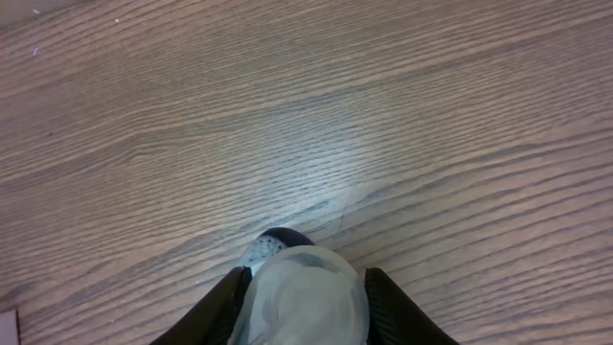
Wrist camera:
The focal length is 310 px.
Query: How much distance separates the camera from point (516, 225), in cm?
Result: about 23.4 centimetres
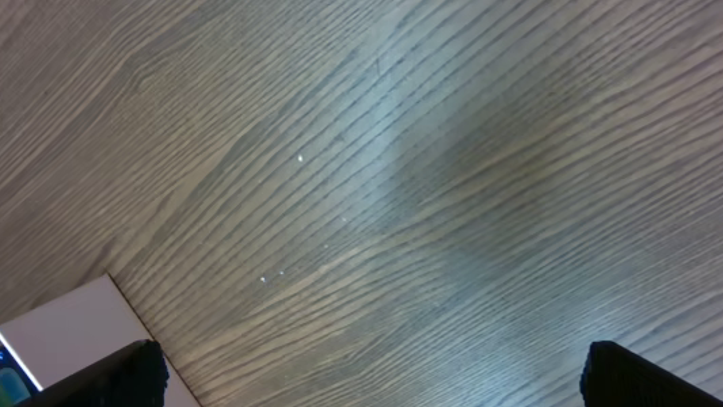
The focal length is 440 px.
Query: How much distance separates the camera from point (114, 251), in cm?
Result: about 38.6 centimetres
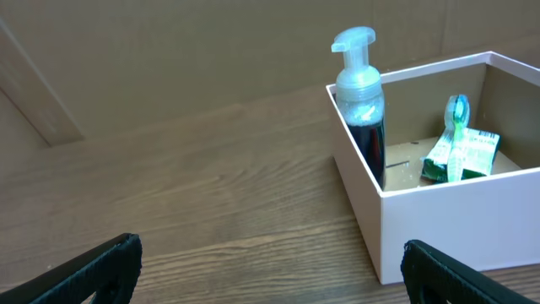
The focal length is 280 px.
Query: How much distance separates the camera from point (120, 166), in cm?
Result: about 48.5 centimetres
